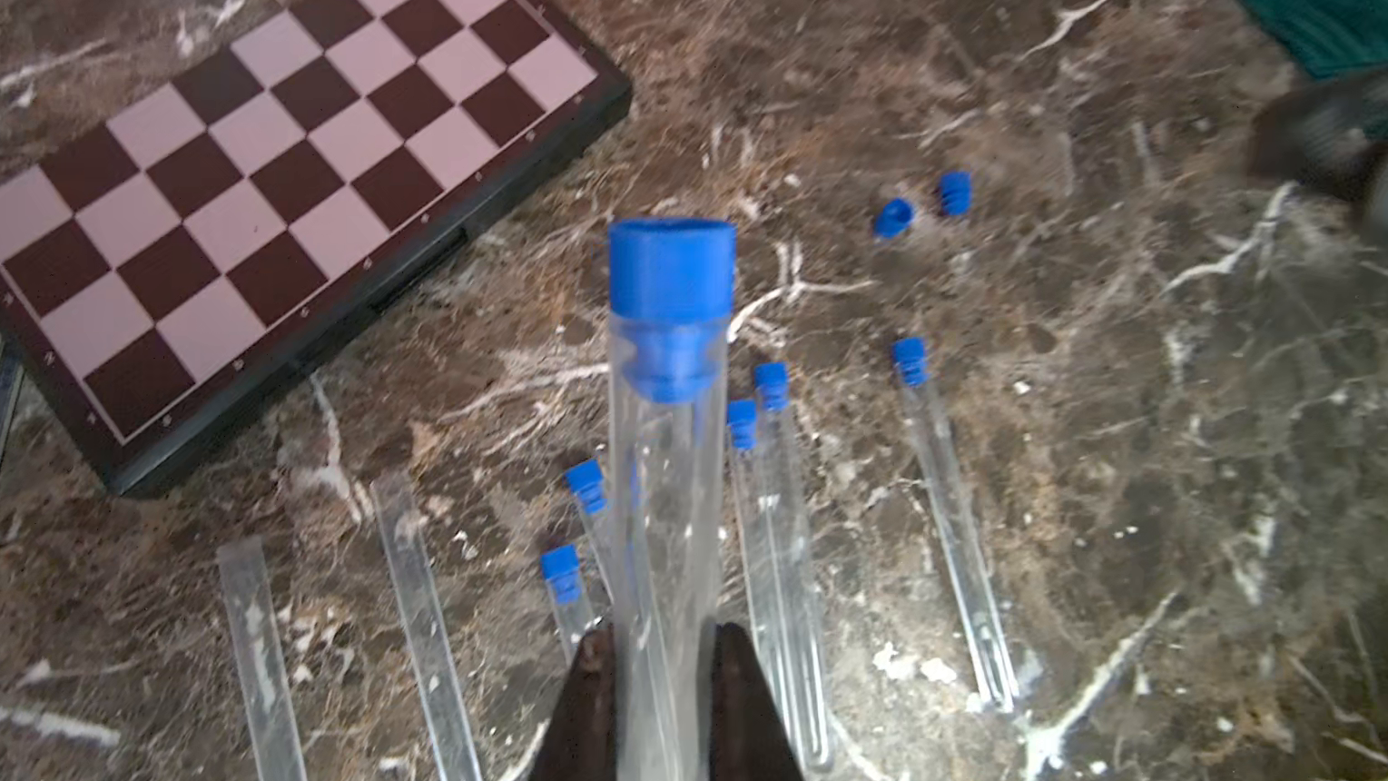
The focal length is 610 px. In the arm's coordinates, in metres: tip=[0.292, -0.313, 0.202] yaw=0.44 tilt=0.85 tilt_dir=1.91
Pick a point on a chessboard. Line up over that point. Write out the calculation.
Chessboard: at (283, 175)
Going straight down, the gripper lands at: (651, 652)
Offset right in the image: about -0.153 m
Offset up in the image: about 0.168 m
Image right, in the arm's axes = (cos(yaw), sin(yaw)) = (cos(0.44), sin(0.44)) = (0.905, 0.426)
Image up, in the arm's axes = (-sin(yaw), cos(yaw)) = (-0.426, 0.905)
Move = offset right * image right + offset up * image up = -0.153 * (0.905, 0.426) + 0.168 * (-0.426, 0.905) = (-0.210, 0.087) m
Goal = tip + move = (0.292, -0.313) + (-0.210, 0.087) = (0.082, -0.226) m
Length of the move = sqrt((-0.210)^2 + 0.087^2) = 0.227 m
Lined up before moving (within 0.02 m)? 0.227 >= 0.02, so no
